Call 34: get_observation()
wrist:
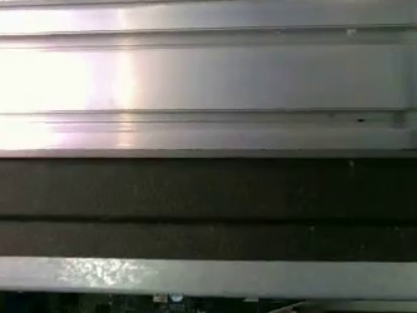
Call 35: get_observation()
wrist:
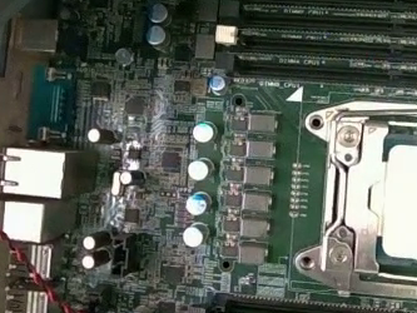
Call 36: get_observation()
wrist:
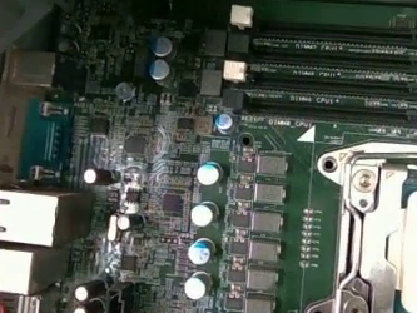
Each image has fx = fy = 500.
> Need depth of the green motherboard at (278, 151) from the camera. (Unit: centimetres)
18.7 cm.
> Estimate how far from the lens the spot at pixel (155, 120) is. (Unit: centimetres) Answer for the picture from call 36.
19.8 cm.
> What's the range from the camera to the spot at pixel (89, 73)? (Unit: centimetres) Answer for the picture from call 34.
26.6 cm.
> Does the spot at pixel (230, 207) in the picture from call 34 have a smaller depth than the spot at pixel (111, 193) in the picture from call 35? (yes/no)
Yes.
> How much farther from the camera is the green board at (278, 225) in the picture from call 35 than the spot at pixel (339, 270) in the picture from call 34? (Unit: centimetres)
13.5 cm.
